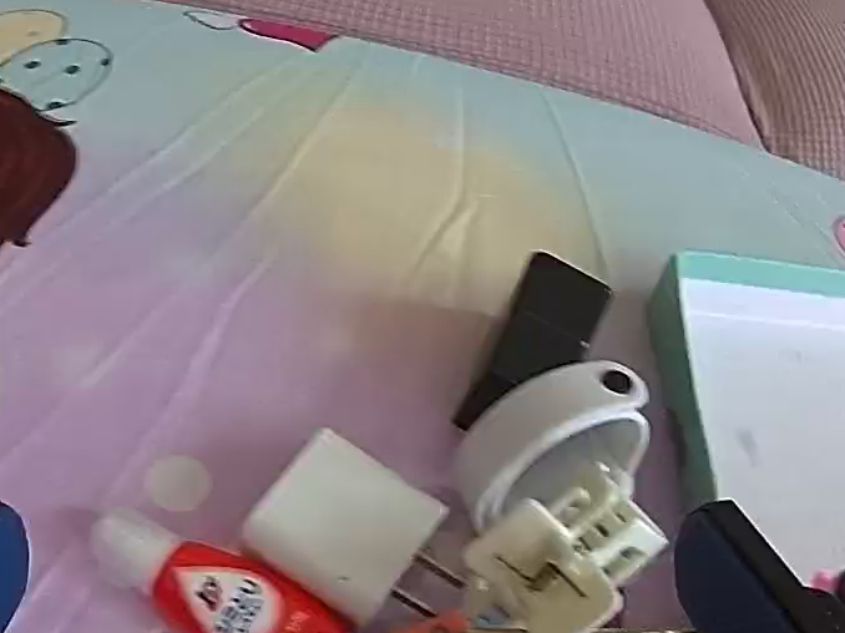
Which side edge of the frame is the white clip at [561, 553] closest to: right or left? Right
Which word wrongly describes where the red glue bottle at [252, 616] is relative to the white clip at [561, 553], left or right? Right
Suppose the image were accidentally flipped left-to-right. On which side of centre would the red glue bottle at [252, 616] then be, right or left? Right
